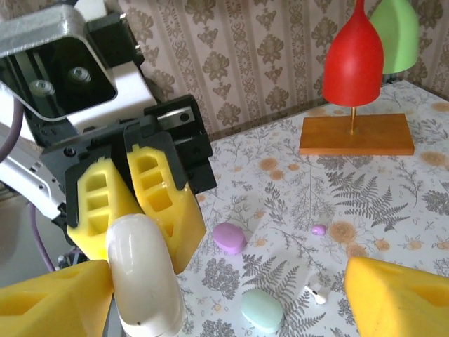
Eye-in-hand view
### If the whitish bud seen at column 316, row 293 were slid sideways to the farther side edge of the photo, which edge would it reach, left or right?
left

### Which way, right or left, should a helper shove the whitish bud seen at column 316, row 293, as seen by the camera, so the gap between it and the gripper shrinks?
left

### Is the tiny lilac bud seen at column 318, row 229 inside a full-height crop that spans from the image's right edge to the gripper?
yes

